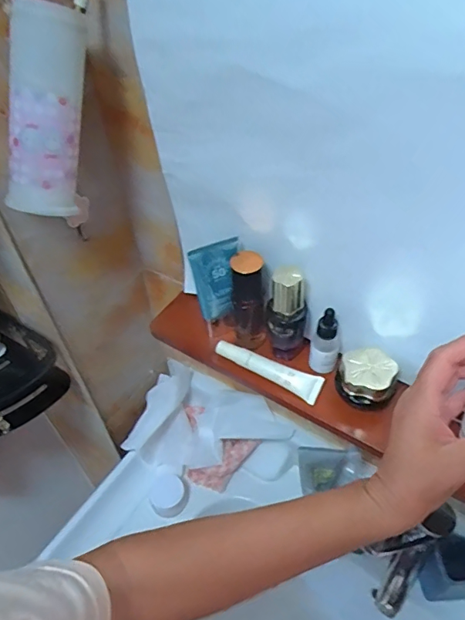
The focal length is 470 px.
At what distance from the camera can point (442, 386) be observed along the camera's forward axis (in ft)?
1.102

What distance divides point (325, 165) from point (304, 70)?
69 millimetres

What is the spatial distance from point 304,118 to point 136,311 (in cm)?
40.2

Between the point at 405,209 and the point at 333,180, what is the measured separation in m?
0.059

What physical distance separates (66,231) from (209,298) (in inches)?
6.74

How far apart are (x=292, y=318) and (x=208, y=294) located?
0.090 meters

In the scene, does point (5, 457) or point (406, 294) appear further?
point (5, 457)

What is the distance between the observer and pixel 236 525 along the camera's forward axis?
0.353 metres

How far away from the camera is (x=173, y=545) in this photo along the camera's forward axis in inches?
13.81

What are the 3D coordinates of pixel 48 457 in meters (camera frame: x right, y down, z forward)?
(-0.319, 0.257, 0.798)

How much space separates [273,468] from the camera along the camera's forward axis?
2.305ft

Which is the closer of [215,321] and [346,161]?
[346,161]

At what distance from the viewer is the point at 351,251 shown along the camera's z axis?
41.6cm

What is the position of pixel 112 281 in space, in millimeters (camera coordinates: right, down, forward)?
(-157, -38, 614)

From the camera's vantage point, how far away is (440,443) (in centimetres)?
32.8

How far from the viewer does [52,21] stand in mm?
364

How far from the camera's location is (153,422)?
699mm

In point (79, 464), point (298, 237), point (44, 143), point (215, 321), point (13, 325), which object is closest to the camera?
point (44, 143)

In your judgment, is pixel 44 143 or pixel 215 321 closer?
pixel 44 143

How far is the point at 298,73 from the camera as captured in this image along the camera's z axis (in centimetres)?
33.0

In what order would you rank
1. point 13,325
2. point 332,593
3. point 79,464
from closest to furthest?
point 13,325, point 332,593, point 79,464

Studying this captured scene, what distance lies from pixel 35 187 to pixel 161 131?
0.120 metres

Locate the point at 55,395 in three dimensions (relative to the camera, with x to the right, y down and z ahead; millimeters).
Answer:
(-229, 110, 595)
